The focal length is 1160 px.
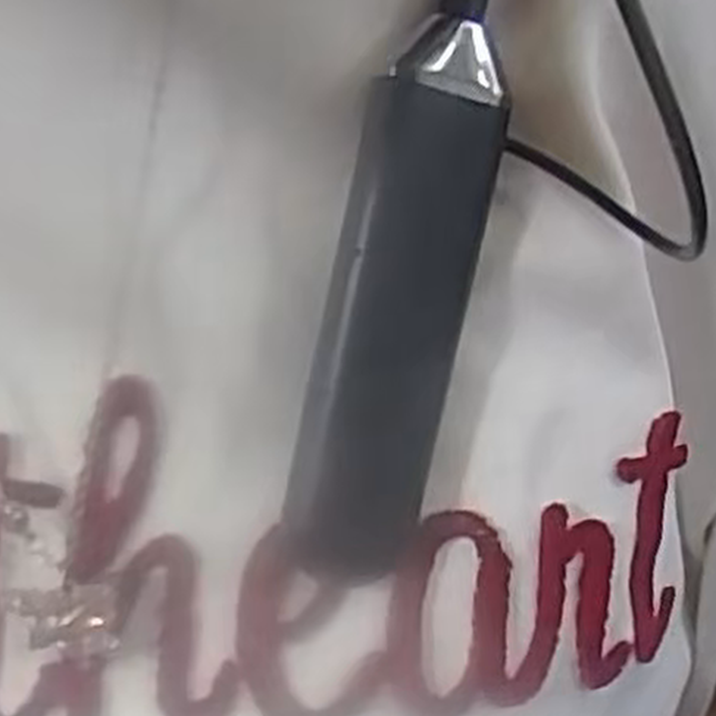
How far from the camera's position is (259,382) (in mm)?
155

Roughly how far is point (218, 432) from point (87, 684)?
3.8 cm

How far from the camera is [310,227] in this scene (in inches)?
6.10

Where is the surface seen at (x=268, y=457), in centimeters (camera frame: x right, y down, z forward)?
(-1.2, 1.4, 15.7)

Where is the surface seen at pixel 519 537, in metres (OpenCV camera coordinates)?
(0.022, 0.025, 0.158)

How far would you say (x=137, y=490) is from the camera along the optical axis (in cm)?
15.9

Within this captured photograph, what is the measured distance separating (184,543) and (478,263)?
5.5 centimetres

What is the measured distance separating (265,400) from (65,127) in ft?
0.138

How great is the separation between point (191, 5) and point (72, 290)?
0.039 meters

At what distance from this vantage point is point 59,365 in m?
0.157

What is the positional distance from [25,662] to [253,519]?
3.6cm

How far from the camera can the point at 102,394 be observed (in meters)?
0.158

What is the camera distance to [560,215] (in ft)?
0.506

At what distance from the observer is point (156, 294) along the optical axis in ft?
0.507

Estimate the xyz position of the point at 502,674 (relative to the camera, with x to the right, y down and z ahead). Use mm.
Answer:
(20, 44, 158)

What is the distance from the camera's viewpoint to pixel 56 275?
154 millimetres

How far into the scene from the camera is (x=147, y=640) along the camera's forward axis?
6.21 inches

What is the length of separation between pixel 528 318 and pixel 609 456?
0.077ft
